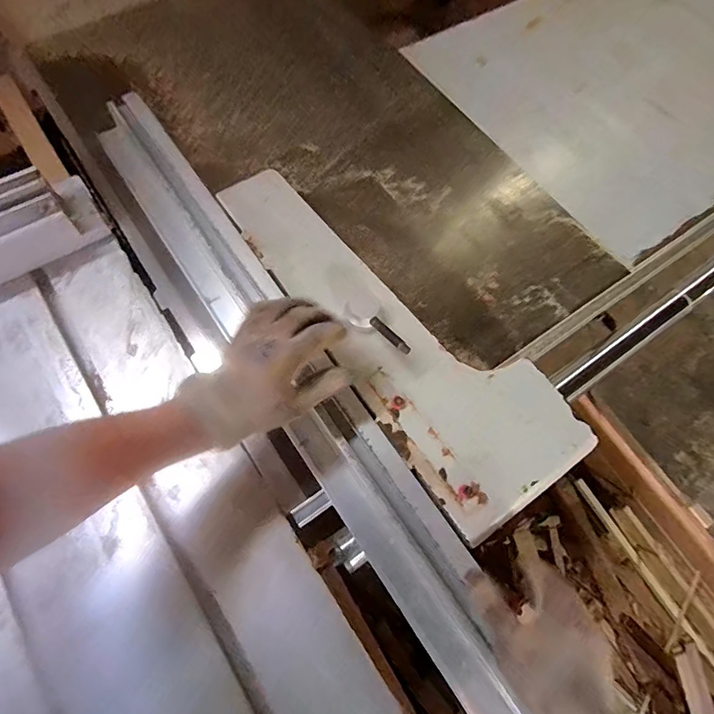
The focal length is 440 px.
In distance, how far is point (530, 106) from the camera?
810mm

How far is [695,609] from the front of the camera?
1034 mm

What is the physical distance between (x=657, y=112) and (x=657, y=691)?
1.192 m

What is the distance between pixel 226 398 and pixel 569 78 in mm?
867

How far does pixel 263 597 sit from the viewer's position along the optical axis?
1.556 ft

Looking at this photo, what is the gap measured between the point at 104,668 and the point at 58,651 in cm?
5.3

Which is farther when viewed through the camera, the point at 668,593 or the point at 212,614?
the point at 668,593

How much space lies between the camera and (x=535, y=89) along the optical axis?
0.817m

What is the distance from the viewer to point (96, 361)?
1.853ft

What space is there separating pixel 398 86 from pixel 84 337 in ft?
2.201

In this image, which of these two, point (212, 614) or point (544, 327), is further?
point (544, 327)

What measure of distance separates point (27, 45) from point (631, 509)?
1.600m

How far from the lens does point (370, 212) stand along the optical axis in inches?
26.86

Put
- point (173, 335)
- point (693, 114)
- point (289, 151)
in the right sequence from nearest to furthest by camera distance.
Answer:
point (173, 335), point (289, 151), point (693, 114)

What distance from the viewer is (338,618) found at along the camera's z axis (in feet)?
1.548

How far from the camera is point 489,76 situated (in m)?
0.829

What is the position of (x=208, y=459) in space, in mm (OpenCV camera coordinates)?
(-179, 123, 524)

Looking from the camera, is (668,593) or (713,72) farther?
(668,593)

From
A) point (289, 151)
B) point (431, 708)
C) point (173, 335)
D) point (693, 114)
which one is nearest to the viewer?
point (173, 335)

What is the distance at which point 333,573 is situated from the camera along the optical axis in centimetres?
85.6

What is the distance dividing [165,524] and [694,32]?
4.088 ft

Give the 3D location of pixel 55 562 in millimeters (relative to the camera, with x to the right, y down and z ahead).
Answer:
(-327, 223, 469)

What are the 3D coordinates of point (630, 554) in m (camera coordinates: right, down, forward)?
(0.660, 0.479, 1.053)
